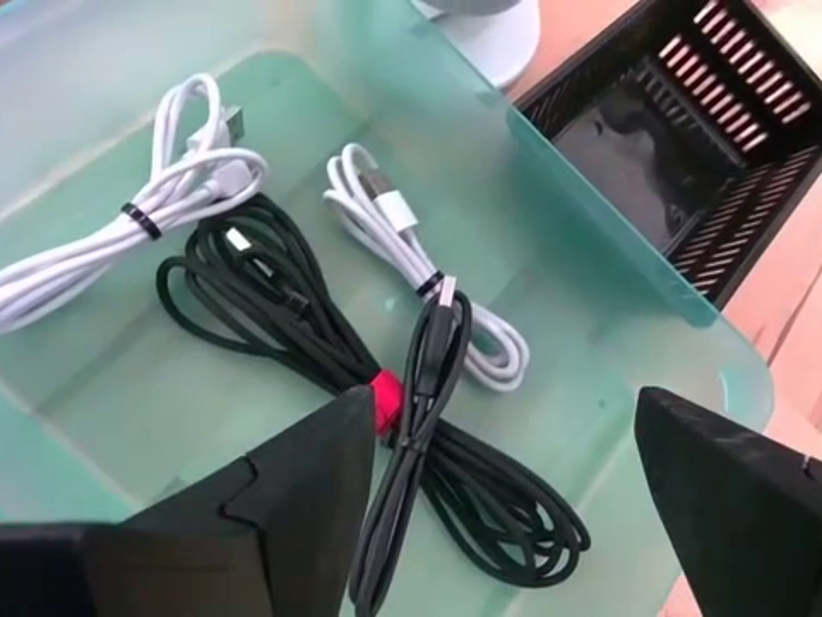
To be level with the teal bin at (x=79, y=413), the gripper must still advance 7 centimetres.
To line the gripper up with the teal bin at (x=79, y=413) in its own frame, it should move 14 centimetres to the left and 4 centimetres down.
